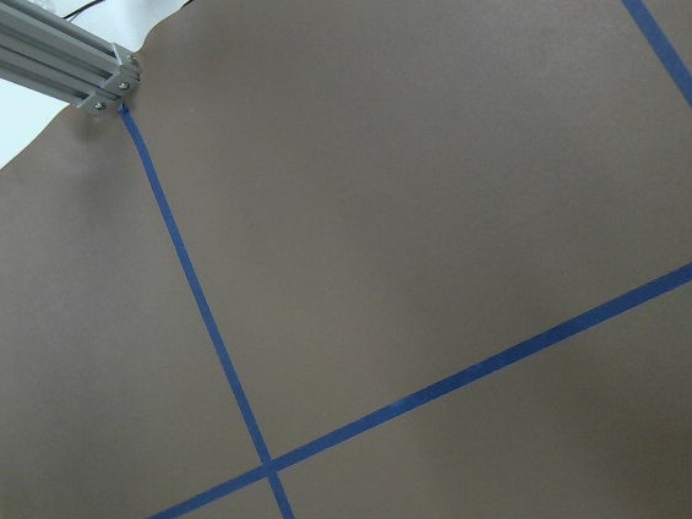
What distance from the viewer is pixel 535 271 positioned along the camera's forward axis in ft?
1.248

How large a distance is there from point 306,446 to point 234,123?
27.7cm

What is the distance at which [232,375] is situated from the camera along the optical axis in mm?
479

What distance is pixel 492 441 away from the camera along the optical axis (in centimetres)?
38.6

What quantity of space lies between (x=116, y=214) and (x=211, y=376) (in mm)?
184

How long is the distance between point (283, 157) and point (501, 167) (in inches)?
7.04

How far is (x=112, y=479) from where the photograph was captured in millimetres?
526

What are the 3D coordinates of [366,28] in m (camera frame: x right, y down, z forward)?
(0.017, -0.182, 0.445)

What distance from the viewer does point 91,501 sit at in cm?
53.5

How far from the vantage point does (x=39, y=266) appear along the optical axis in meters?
0.582

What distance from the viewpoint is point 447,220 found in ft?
1.340

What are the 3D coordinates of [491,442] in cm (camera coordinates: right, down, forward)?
(10.1, 12.6, 38.6)

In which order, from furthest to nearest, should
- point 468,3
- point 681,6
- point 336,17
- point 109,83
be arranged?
point 109,83
point 336,17
point 468,3
point 681,6

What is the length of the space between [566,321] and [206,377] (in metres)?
0.298

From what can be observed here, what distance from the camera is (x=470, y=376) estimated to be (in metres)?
0.394

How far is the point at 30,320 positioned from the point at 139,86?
0.859 feet

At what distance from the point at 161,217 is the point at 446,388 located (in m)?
0.298

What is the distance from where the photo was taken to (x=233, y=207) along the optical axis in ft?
1.602

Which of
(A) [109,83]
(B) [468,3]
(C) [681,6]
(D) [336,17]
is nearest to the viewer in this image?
(C) [681,6]

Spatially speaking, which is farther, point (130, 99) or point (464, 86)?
point (130, 99)

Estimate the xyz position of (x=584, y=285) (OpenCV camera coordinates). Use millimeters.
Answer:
(157, 17, 367)

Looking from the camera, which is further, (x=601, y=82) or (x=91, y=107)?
(x=91, y=107)
